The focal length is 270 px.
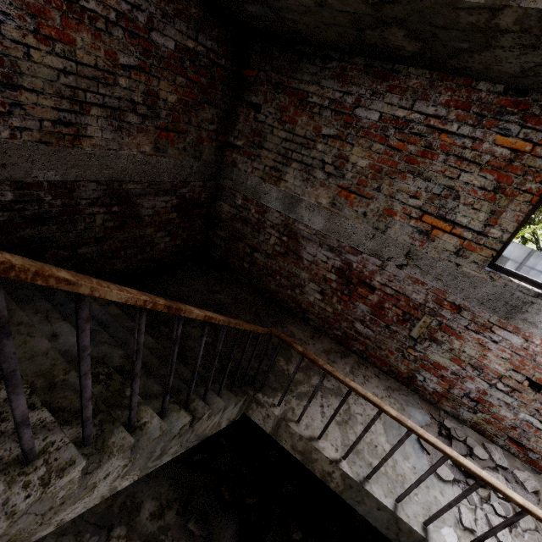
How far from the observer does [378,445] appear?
108 inches

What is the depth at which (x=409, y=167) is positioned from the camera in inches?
115

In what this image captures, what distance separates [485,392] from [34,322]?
4343 millimetres

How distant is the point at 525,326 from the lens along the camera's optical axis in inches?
108

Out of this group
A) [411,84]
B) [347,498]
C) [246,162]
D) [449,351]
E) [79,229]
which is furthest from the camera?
[246,162]

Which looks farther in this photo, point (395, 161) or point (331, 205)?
point (331, 205)

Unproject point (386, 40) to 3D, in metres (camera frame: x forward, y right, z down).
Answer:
(2.29, 0.97, -1.95)

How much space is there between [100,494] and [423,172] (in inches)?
139

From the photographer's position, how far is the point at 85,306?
0.81 metres

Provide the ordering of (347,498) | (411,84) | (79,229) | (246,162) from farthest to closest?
(246,162) → (79,229) → (411,84) → (347,498)

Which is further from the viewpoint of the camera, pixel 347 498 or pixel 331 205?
pixel 331 205

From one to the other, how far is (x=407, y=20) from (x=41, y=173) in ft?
10.5

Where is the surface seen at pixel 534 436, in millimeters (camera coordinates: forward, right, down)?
(2965, 2886, 1811)

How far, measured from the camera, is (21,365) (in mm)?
1351

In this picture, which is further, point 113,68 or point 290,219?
point 290,219

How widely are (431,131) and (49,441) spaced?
3.63 metres

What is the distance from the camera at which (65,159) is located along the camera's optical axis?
255 centimetres

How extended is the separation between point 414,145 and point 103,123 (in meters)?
3.16

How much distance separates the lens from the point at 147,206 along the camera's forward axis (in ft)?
11.6

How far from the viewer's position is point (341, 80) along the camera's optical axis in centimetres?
304

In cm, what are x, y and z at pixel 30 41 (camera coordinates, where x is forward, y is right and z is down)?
(201, -179, -170)

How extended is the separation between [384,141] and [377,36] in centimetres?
96

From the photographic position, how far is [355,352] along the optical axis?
12.6 feet
